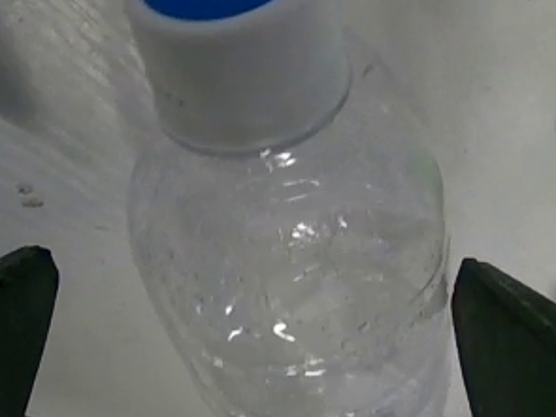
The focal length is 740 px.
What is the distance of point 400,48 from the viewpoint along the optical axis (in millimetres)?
161

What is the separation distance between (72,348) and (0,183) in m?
0.08

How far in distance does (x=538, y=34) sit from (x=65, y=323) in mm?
149

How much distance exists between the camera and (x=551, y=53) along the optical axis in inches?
6.85

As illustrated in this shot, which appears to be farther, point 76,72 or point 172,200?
point 172,200

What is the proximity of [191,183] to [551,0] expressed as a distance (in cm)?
9.0

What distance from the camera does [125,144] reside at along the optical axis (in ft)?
0.54

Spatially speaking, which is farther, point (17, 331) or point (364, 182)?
point (364, 182)

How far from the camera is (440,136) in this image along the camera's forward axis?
18.9 centimetres

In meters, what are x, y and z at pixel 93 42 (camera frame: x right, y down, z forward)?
(-0.035, -0.032, 0.141)

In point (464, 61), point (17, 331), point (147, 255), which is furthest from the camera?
point (147, 255)

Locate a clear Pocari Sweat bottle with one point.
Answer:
[281, 270]

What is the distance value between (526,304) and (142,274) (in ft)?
0.39

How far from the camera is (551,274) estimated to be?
0.864 ft

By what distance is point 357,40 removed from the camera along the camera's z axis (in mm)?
156

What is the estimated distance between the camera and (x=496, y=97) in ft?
0.60

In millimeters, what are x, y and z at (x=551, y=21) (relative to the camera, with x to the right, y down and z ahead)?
(62, -42, 166)

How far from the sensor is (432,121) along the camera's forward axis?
183mm
